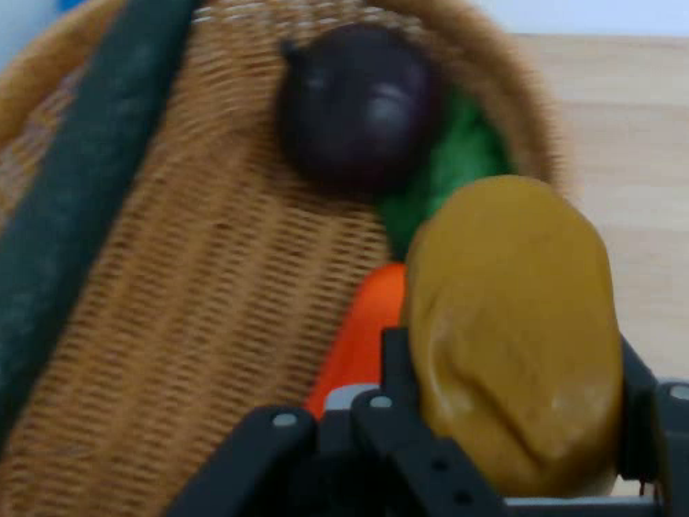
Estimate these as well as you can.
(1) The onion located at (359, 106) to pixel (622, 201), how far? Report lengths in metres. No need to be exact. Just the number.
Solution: 0.14
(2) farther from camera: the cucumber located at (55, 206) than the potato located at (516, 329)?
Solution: yes
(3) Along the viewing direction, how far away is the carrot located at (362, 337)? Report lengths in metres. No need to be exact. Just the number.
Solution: 0.34
